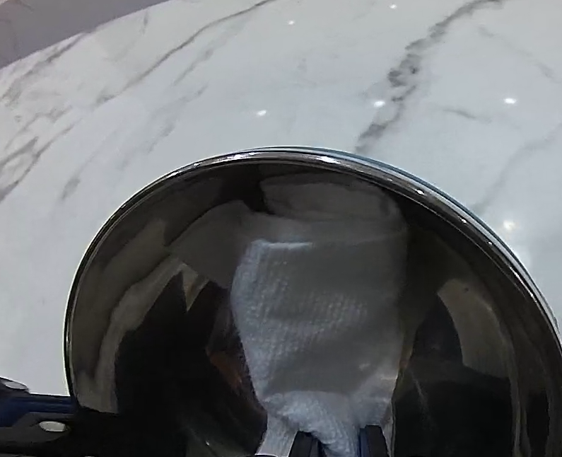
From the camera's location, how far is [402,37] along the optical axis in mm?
337

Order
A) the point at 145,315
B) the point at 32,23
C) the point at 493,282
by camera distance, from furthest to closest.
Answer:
the point at 32,23, the point at 145,315, the point at 493,282

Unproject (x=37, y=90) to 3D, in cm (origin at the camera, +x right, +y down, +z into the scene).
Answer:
(-27.2, -16.1, 53.4)

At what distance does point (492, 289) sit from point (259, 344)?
0.186 feet

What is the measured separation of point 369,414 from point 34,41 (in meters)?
2.117

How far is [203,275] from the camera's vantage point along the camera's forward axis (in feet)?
0.432

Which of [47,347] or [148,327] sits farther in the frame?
[47,347]

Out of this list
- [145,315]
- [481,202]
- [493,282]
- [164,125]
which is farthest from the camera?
[164,125]

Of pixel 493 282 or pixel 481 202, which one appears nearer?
pixel 493 282

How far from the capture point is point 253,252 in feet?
0.400

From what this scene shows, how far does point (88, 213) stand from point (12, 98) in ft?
1.081

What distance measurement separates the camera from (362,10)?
37.6 centimetres

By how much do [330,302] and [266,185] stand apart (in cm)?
3.2

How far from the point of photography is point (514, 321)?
10.4 cm

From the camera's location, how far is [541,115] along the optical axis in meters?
0.250

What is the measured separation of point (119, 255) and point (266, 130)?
0.207m

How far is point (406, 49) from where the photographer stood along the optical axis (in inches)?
12.82

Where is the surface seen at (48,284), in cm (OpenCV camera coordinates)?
(-14.6, 3.0, 30.8)

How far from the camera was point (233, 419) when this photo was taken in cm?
14.2

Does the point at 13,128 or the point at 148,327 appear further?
the point at 13,128

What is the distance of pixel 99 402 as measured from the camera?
132 mm

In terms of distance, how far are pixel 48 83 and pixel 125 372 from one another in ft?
1.625

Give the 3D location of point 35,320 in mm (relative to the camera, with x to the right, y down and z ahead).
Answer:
(-149, 50, 293)
